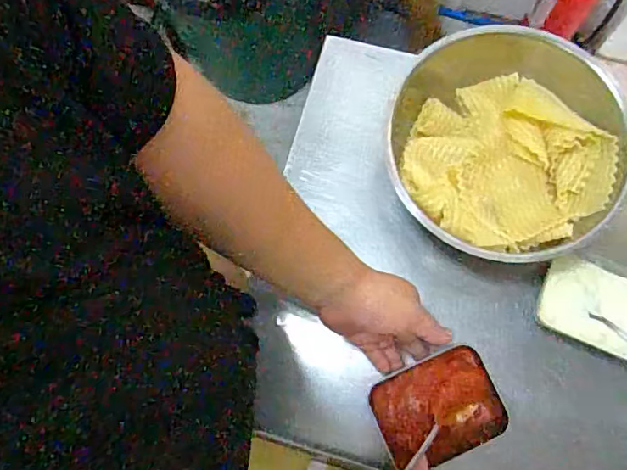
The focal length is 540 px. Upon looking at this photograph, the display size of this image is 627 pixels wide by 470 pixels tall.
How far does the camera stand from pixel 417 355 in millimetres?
559

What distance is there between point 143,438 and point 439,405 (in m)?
0.300

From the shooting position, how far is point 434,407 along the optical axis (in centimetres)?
54.8

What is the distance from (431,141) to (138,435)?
44.3 cm

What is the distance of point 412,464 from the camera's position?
0.506m

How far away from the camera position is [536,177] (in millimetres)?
614

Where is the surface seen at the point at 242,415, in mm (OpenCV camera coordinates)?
(-54, 137, 412)

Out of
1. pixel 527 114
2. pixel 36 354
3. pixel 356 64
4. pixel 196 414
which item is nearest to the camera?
pixel 36 354

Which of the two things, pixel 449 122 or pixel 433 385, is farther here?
pixel 449 122

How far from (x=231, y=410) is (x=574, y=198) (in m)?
0.449

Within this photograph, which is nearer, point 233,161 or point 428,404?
point 233,161

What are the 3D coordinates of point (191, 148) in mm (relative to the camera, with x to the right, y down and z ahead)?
(-85, -61, 379)

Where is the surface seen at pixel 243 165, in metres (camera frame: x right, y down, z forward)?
(-0.052, -0.052, 0.403)

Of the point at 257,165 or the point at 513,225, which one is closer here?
the point at 257,165

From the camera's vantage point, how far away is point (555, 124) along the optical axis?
0.598 meters

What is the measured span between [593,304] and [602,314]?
0.014 meters

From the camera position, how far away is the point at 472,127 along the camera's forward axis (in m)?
0.631

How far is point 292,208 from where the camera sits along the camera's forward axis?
426mm

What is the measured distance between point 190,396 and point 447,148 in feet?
1.328

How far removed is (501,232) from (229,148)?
12.74 inches

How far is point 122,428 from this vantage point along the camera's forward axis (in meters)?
0.382

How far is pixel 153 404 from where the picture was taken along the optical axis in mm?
393

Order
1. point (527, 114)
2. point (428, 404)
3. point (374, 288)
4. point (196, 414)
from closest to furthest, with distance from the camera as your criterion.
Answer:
point (196, 414) → point (374, 288) → point (428, 404) → point (527, 114)
